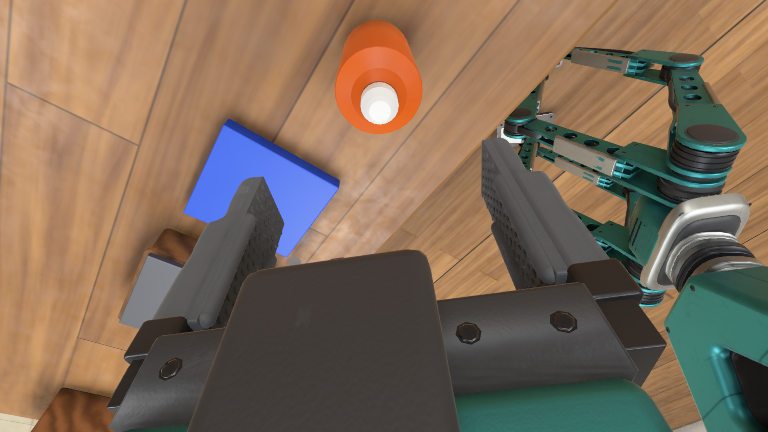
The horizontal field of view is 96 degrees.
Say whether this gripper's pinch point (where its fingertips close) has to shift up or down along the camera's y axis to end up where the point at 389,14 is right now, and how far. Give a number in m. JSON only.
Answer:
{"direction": "up", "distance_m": 0.184}

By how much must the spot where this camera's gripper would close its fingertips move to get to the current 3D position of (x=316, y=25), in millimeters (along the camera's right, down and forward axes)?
(-63, -175, 189)

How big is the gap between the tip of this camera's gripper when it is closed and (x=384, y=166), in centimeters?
29.5

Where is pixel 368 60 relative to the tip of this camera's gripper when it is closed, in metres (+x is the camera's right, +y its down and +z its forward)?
(-0.008, -0.101, 0.099)

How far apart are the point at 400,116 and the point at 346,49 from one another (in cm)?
7.8

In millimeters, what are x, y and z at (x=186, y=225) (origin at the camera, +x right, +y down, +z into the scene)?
(-282, 14, 497)

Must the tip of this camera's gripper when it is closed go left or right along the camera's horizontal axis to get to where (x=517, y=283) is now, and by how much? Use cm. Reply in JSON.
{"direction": "right", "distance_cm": 4.8}

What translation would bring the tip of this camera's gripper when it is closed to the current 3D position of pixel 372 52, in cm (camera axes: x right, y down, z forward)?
(-0.5, -10.6, 9.8)

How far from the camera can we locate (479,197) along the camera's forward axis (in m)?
1.53

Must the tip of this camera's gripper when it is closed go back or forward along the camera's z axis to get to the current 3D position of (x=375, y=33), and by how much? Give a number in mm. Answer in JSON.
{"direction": "forward", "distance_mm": 132}

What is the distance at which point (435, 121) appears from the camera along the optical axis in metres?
0.41

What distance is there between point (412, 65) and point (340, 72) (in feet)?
0.18

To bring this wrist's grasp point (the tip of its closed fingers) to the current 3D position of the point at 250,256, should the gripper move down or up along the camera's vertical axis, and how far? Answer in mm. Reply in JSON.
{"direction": "down", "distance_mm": 29}

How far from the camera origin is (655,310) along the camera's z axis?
82.41 inches

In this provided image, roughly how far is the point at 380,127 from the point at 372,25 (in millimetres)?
106

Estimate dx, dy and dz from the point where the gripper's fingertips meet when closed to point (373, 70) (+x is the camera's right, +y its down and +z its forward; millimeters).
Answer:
(-4, -93, 99)

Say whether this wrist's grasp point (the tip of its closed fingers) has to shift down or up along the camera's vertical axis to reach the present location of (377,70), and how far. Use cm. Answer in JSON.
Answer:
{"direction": "up", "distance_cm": 9.3}

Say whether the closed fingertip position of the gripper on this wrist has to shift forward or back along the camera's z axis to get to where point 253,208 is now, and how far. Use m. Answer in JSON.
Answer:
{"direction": "back", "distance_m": 0.021}

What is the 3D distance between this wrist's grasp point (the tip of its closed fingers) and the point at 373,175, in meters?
0.30

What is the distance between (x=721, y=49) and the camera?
1183mm
